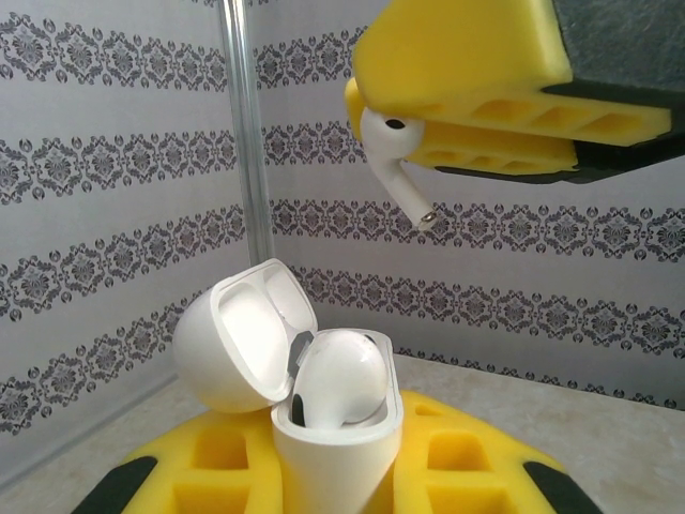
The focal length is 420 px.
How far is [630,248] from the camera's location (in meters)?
0.546

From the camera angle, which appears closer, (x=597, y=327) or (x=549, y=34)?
(x=549, y=34)

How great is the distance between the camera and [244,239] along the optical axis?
826 millimetres

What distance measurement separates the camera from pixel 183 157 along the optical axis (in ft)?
2.237

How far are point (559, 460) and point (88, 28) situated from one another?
76.4cm

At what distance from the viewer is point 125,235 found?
0.604m

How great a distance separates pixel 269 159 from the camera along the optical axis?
790 mm

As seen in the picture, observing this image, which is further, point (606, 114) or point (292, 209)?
point (292, 209)

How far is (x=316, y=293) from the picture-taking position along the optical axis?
32.62 inches

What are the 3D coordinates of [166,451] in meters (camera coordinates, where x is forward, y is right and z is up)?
(0.065, -0.026, -0.029)

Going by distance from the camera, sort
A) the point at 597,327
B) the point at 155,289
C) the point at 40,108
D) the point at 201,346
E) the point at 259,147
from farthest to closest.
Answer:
the point at 259,147 → the point at 155,289 → the point at 597,327 → the point at 40,108 → the point at 201,346

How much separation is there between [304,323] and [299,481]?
1.56 inches

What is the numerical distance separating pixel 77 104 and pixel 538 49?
611 mm

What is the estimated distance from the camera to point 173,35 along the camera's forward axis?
644 mm

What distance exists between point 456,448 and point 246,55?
79.5cm

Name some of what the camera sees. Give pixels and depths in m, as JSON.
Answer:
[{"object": "open case", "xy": [337, 428], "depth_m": 0.066}, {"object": "earbud", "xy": [391, 150], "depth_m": 0.093}]

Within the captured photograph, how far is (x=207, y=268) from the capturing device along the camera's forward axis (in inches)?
29.39

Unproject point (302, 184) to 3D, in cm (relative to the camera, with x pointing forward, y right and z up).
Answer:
(77.2, -6.0, 13.9)
